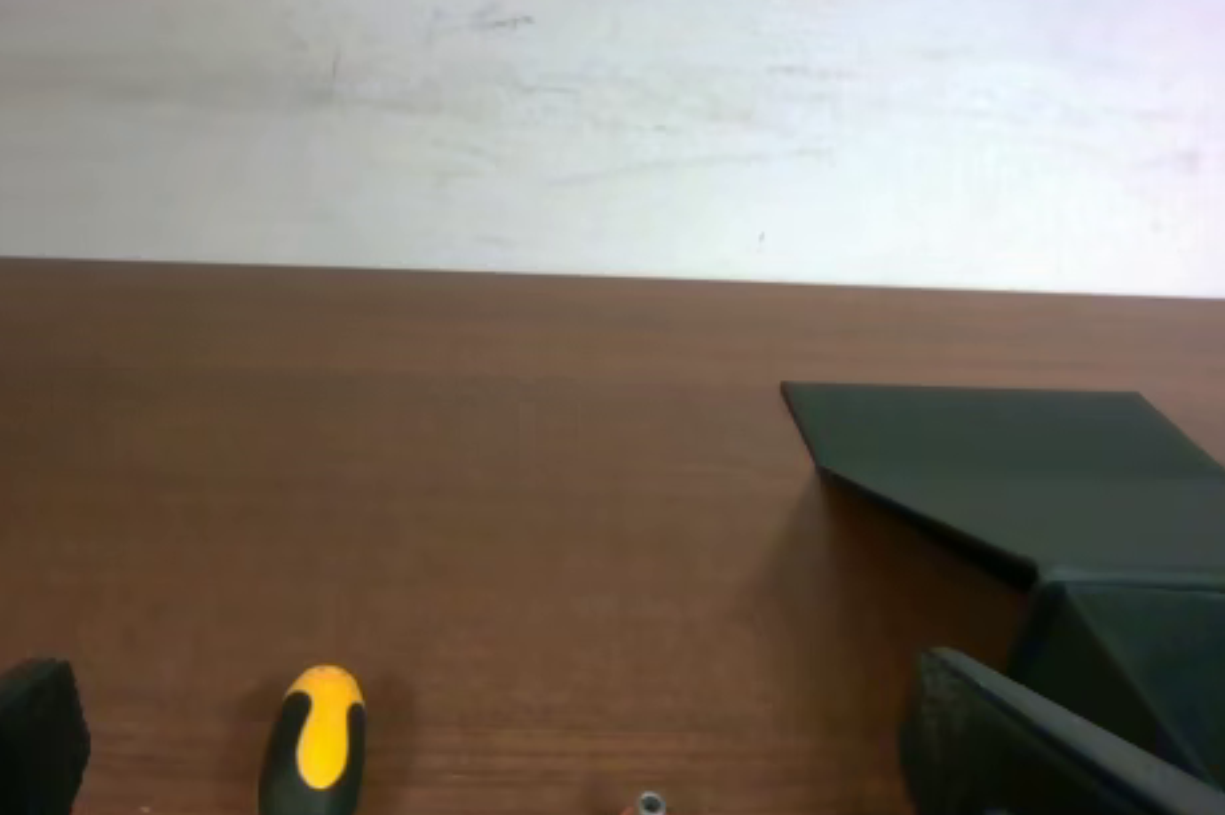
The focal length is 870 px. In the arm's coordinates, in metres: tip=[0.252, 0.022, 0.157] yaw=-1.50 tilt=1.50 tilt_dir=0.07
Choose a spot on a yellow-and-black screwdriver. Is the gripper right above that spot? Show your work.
Yellow-and-black screwdriver: pixel (315, 752)
Going straight down, the gripper lands: below the image
Error right in the image ~ -0.050 m
Error up in the image ~ 0.096 m
Image right, in the arm's axes = (cos(yaw), sin(yaw)) = (cos(-1.50), sin(-1.50)) = (0.071, -0.997)
Image up, in the arm's axes = (-sin(yaw), cos(yaw)) = (0.997, 0.071)
Move = error right * image right + error up * image up = -0.050 * (0.071, -0.997) + 0.096 * (0.997, 0.071) = (0.092, 0.057) m
Goal = tip + move = (0.252, 0.022) + (0.092, 0.057) = (0.344, 0.079) m
Distance to move = sqrt(0.092**2 + 0.057**2) = 0.108 m
Lined up (within 0.02 m)? 0.108 >= 0.02, so no
